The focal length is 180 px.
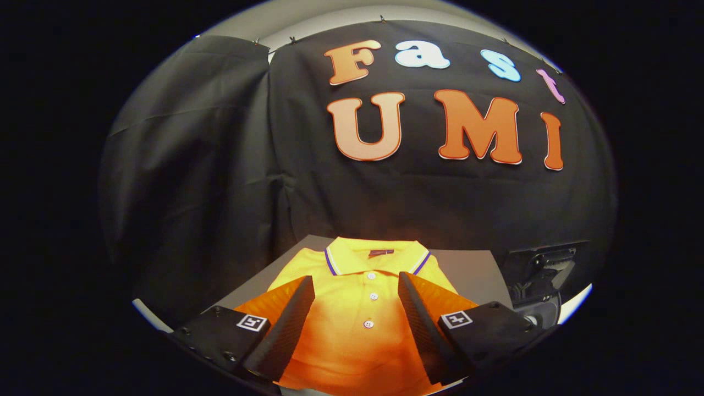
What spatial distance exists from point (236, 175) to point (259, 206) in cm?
19.2

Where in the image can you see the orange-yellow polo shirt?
(366,308)

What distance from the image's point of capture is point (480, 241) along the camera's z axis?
66.4 cm

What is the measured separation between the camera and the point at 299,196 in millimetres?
844

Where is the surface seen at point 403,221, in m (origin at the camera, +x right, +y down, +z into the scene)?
(0.208, 0.107, 0.766)

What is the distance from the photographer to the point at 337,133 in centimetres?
71.9

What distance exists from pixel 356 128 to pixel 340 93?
215 millimetres

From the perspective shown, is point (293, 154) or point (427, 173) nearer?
point (427, 173)

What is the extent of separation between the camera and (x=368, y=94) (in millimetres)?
612

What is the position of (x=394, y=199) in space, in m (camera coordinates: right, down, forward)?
(0.160, -0.005, 0.746)

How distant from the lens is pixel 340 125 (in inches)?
27.59

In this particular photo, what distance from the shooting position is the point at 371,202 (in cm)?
78.5

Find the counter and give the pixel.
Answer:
(467,272)

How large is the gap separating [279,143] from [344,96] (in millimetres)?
388

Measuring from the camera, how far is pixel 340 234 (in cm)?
91.0

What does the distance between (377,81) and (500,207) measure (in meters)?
0.81

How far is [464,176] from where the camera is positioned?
1.995ft

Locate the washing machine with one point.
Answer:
(536, 286)

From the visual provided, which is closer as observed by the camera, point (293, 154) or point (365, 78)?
point (365, 78)
